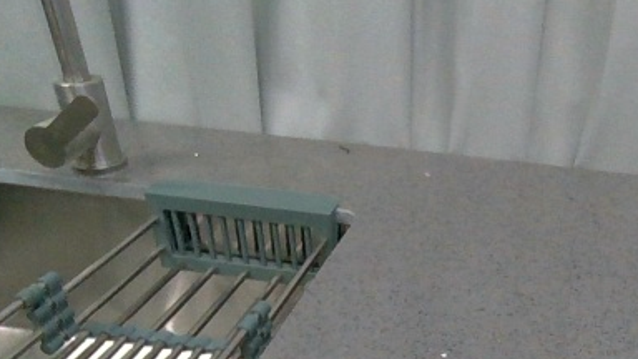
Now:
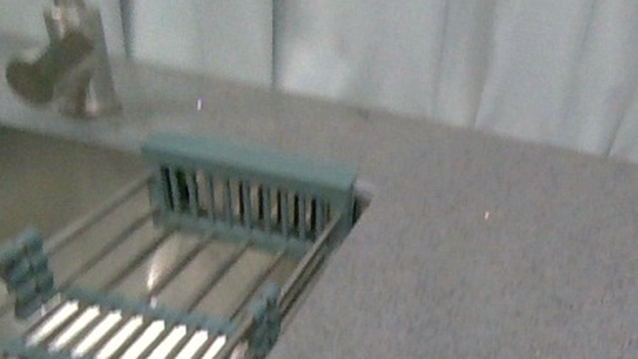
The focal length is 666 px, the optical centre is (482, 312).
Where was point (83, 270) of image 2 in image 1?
[99, 306]
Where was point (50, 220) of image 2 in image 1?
[70, 268]
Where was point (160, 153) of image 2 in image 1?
[162, 199]
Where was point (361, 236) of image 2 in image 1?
[341, 254]
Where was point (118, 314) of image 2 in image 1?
[132, 344]
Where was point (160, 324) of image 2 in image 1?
[169, 350]
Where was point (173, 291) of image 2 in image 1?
[179, 320]
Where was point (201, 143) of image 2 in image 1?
[198, 187]
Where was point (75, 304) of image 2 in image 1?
[93, 338]
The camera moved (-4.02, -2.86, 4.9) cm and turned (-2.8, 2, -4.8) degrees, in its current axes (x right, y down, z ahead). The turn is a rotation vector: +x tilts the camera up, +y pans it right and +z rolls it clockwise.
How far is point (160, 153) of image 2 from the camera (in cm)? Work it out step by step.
Match in image 1: (162, 199)
Lens distortion: small
With the camera's turn undone = (162, 199) rotated by (2.8, -2, 4.8) degrees = (142, 135)
Disparity in x = 142 - 160 = -18 px
Pixels from centre = 142 - 482 = -340 px
Depth = (focal length * move right - pixels from centre * move ahead) / disparity = (666 * (-4.02) - (-340) * 4.9) / (-18) = (-2677.32 - (-1666)) / (-18) = -1011.32 / (-18) = 56.2 cm
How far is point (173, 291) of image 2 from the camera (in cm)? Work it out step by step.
Match in image 1: (179, 320)
Lens distortion: small
With the camera's turn undone = (179, 320) rotated by (2.8, -2, 4.8) degrees = (152, 260)
Disparity in y = 260 - 291 = -31 px
Pixels from centre = 260 - 312 = -52 px
Depth = (focal length * move down - pixels from centre * move ahead) / disparity = (666 * (-2.86) - (-52) * 4.9) / (-31) = (-1904.76 - (-254.8)) / (-31) = -1649.96 / (-31) = 53.2 cm
